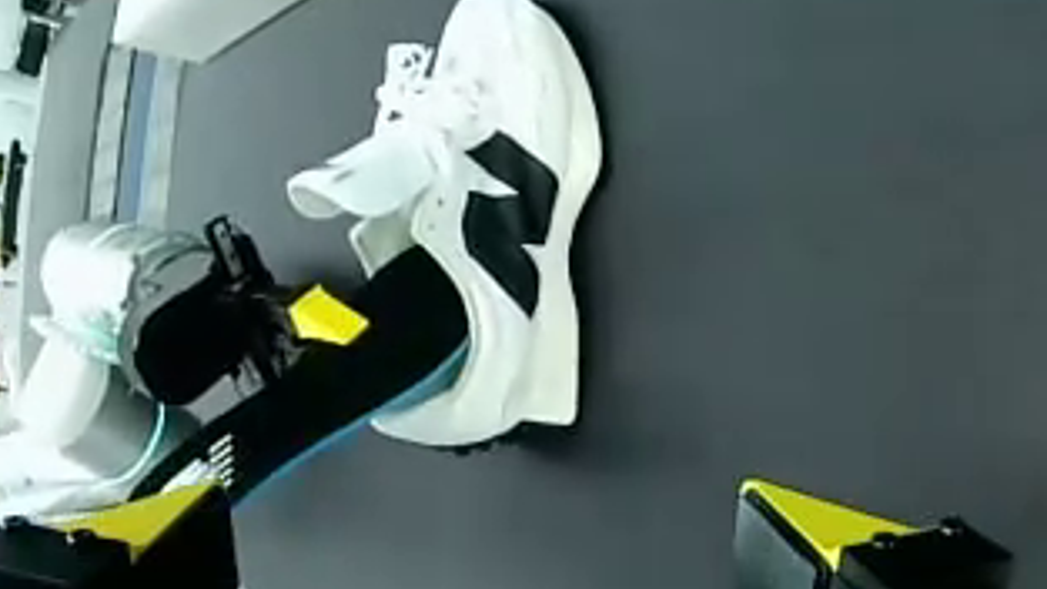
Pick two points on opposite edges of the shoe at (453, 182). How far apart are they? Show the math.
True span ≈ 24.6 cm
Edges: (403, 47), (544, 423)
Span in pixels = √((544 - 403)² + (423 - 47)²) = 402 px
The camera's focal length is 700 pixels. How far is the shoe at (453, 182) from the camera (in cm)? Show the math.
Distance from the camera = focal length · true span / span in pixels = 700 · 24.6 / 402 = 42.8 cm
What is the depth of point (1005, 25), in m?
0.255
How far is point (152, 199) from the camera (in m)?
1.050
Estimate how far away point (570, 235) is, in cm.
42.2
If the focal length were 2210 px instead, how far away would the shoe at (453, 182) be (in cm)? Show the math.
Distance from the camera = focal length · true span / span in pixels = 2210 · 24.6 / 402 = 135.2 cm
